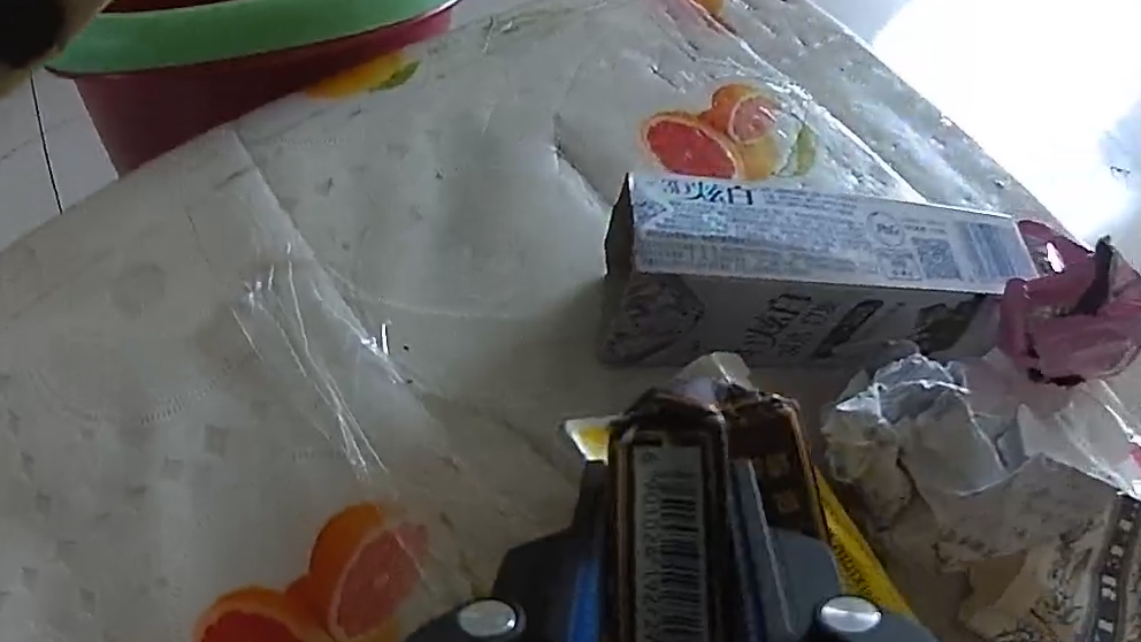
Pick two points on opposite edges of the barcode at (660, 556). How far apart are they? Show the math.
Real size ≈ 1.0 cm
Endpoints: (634, 557), (704, 556)
Size in pixels = sqrt((704 - 634)^2 + (557 - 556)^2) = 70 px
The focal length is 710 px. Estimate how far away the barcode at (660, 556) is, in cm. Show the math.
Depth = focal length * real size / size in pixels = 710 * 1.0 / 70 = 10.1 cm
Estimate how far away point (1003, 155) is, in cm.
118.2
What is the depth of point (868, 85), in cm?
34.2
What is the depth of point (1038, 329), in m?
0.200
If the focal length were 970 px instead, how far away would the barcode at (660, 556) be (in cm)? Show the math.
Depth = focal length * real size / size in pixels = 970 * 1.0 / 70 = 13.9 cm
